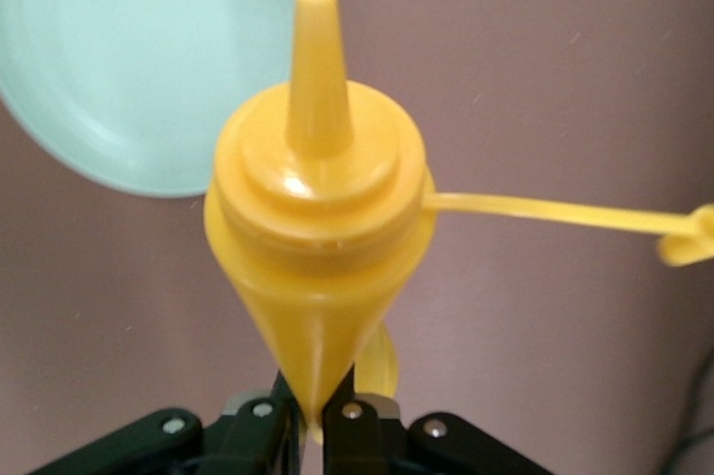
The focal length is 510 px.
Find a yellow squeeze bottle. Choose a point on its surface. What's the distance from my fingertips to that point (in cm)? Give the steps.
Where the fingertips would meet: at (323, 374), depth ~ 16.4 cm
Yellow squeeze bottle: at (319, 228), depth ~ 10.1 cm
Forward = object depth - fingertip depth = 10.1 - 16.4 = -6.3 cm
Right of the fingertips ~ 0.4 cm
Down from the fingertips ~ -5.2 cm
Straight-line distance = sqrt(forward**2 + right**2 + down**2) = sqrt((-6.3)**2 + 0.4**2 + (-5.2)**2) = 8.2 cm
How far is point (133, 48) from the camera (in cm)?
31.6
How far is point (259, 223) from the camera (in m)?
0.099
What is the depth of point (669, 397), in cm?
44.5
